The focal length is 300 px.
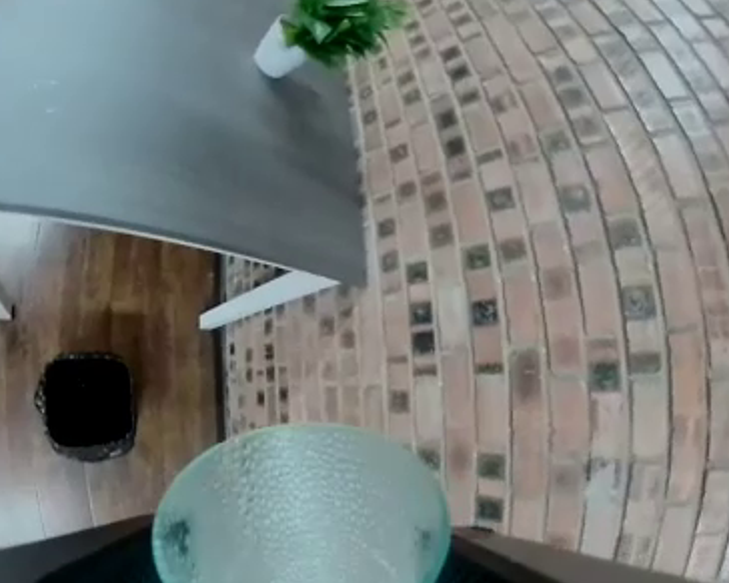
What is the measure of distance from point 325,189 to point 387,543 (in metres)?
0.640

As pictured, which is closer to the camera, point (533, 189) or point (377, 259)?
point (533, 189)

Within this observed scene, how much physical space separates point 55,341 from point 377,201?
1047 mm

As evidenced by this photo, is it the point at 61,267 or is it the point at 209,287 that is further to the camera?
the point at 209,287

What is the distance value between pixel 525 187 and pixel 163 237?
57.3 cm

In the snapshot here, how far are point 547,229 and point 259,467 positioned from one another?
54.8cm

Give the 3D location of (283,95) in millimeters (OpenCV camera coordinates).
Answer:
(-154, -429, 611)

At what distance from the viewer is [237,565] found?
0.070m

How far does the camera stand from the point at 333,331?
0.720 m

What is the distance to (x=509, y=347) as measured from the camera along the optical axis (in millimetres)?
484

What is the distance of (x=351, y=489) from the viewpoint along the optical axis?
86 mm

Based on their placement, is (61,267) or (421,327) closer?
(421,327)

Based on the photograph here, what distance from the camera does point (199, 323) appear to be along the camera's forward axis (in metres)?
1.065

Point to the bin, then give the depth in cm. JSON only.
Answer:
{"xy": [87, 405], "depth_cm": 58.4}

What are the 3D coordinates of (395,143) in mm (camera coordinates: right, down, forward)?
(77, -343, 709)

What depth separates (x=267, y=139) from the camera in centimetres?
54.0

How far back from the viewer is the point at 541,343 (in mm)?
457

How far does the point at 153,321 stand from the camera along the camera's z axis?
92.8 centimetres
